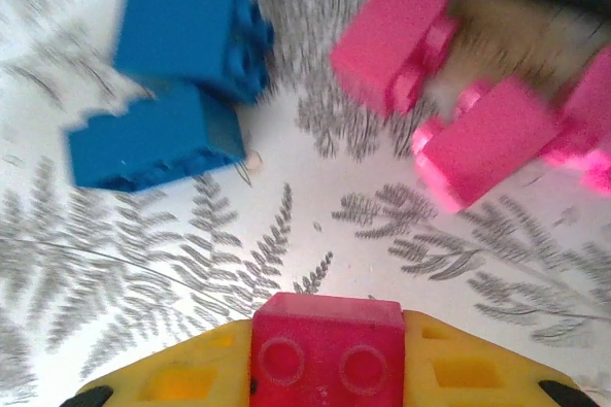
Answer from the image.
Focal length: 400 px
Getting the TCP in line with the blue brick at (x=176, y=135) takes forty-three millimetres left and thirty-five millimetres up.
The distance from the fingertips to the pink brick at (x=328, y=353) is twenty-four millimetres.
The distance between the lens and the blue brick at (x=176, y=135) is one hundred nineteen millimetres.
